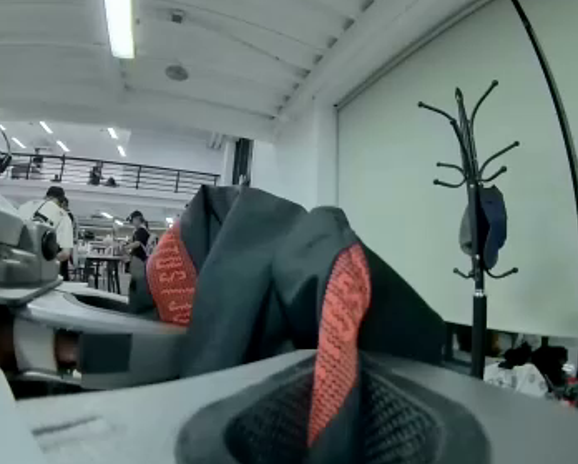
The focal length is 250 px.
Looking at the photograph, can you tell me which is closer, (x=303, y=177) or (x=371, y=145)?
(x=371, y=145)

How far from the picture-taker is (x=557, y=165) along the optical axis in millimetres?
636

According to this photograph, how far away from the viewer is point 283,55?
6.819 ft

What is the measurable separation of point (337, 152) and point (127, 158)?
7513mm

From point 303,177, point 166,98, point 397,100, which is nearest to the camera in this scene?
point 397,100

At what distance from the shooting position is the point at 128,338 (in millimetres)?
106

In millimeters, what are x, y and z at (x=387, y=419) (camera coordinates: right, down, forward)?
(31, 64, 69)

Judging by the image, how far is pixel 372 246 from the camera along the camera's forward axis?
1.74 m

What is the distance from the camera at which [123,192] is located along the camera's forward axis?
24.319 ft

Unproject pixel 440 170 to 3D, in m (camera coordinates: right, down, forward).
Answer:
(0.840, -0.349, 1.214)

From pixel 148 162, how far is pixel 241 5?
275.55 inches

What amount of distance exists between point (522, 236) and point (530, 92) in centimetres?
68.1

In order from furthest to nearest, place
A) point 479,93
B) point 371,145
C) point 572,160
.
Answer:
point 371,145, point 479,93, point 572,160

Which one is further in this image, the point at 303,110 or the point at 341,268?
the point at 303,110

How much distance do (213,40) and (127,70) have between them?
111.0 centimetres

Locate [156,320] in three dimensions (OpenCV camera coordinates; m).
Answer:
(-0.075, 0.048, 0.134)

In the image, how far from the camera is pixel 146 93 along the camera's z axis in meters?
2.68

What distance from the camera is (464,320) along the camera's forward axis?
1015 millimetres

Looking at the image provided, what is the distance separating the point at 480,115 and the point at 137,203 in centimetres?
856.9

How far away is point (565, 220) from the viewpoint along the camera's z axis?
609 millimetres

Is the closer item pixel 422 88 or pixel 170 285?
pixel 170 285

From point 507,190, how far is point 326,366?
1.25 m

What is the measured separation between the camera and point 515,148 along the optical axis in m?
0.81
